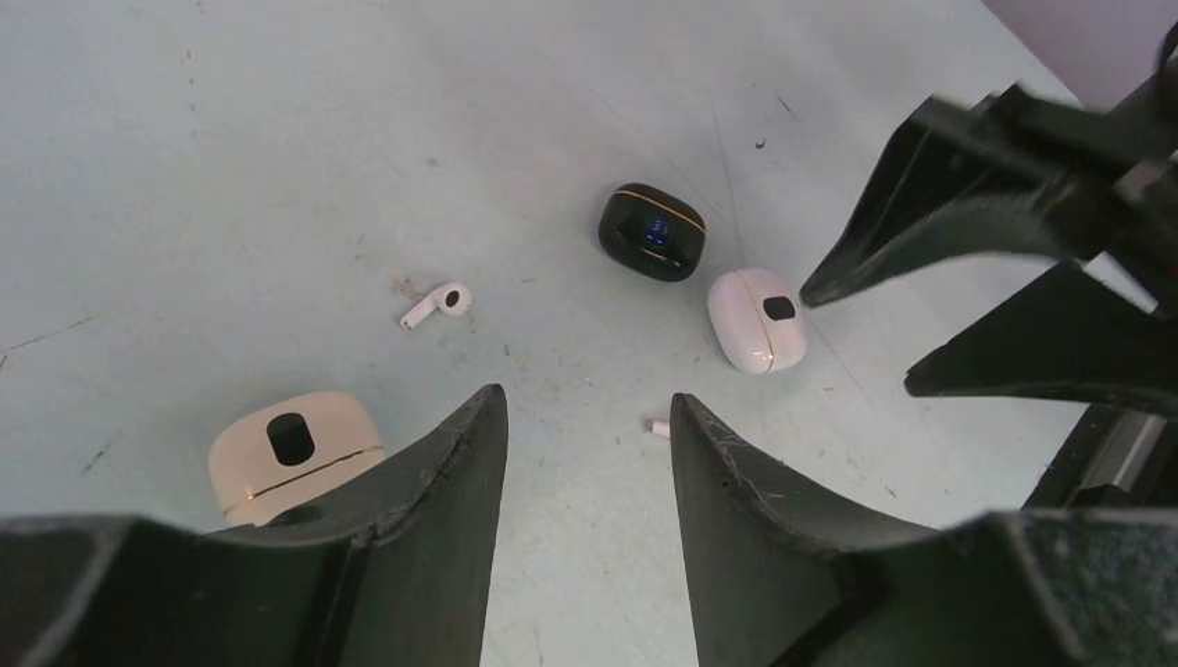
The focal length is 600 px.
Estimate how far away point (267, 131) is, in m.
0.272
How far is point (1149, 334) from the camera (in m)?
0.184
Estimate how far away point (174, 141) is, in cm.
25.6
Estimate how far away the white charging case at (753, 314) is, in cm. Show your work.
Actual size ~ 5.1 cm
Opposite edges: (738, 272), (774, 369)
Size in the image = sqrt((774 - 738)**2 + (369 - 272)**2) = 103 px
Depth = focal length * actual size / size in the image = 600 * 5.1 / 103 = 29.7 cm
